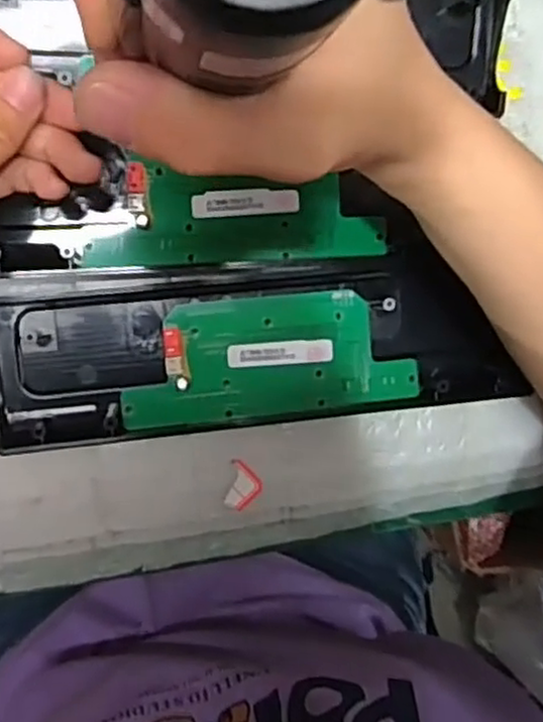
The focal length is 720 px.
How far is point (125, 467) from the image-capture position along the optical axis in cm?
33.4

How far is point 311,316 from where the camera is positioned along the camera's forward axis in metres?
0.334

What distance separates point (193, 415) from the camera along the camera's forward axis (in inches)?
12.85

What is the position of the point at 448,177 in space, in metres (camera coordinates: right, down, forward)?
(0.053, -0.055, 0.217)

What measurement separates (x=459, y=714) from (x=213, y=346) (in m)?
0.182

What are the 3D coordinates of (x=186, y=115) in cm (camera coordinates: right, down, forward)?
(-1.8, -5.1, 14.8)

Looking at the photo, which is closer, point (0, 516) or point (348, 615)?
point (0, 516)

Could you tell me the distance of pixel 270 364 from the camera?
1.091 feet

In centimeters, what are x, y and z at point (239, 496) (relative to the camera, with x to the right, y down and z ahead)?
(-1.5, 6.5, 34.4)

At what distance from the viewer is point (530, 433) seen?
1.219 feet

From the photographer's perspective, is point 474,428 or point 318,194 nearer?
point 318,194

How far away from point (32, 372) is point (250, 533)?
13.0 cm

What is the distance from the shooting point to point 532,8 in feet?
1.149

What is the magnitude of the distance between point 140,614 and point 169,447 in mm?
140

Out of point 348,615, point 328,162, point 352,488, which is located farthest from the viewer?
point 348,615

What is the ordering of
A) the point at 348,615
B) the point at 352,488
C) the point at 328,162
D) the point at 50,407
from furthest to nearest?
1. the point at 348,615
2. the point at 352,488
3. the point at 50,407
4. the point at 328,162

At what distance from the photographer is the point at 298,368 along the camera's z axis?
335 mm

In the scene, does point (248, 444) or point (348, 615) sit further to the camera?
point (348, 615)

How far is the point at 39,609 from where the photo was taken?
1.695 ft

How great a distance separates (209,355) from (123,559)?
107 mm

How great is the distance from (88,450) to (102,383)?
3.3 cm

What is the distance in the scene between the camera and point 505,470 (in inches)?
14.73
